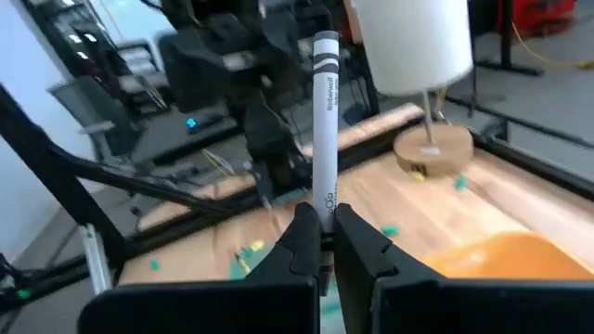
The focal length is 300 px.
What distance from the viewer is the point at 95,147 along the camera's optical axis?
2332mm

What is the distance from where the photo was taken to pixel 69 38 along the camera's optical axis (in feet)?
9.56

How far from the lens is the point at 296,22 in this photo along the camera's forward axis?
0.790ft

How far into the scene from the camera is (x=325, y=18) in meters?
0.26

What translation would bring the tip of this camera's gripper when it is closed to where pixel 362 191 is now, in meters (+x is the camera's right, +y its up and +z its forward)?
(0.102, -0.028, 0.464)

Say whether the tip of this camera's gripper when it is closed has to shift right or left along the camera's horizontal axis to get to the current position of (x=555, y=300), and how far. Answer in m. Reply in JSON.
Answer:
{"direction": "right", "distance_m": 0.019}

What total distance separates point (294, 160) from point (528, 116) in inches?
86.18

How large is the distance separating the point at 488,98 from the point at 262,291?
9.703 feet

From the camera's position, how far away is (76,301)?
21.53 inches

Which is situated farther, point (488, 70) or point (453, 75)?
point (488, 70)

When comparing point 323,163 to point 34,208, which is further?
point 34,208

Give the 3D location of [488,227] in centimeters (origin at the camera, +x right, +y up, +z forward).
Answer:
(25.9, -8.5, 41.8)

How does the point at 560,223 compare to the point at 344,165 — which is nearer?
the point at 560,223

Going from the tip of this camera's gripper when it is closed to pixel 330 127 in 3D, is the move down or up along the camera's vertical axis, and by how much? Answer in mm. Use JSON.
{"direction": "up", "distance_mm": 31}

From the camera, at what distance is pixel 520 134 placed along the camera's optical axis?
1.96 metres

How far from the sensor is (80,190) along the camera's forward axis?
525 millimetres

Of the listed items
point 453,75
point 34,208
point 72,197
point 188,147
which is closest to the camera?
point 453,75

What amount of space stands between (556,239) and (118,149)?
2.77 m

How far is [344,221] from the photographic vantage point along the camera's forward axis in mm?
89

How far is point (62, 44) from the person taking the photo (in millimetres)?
2906

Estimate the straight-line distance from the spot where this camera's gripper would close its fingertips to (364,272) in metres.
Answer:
0.04

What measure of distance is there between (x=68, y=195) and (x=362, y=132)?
626mm

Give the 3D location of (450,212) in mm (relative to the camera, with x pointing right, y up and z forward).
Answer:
(228, -71, 463)

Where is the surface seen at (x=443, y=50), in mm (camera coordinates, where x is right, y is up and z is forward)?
(204, 170, 436)

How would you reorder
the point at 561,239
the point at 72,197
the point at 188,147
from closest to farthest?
the point at 561,239 → the point at 72,197 → the point at 188,147

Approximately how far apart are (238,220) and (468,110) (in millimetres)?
2384

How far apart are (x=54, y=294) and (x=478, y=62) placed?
12.151 feet
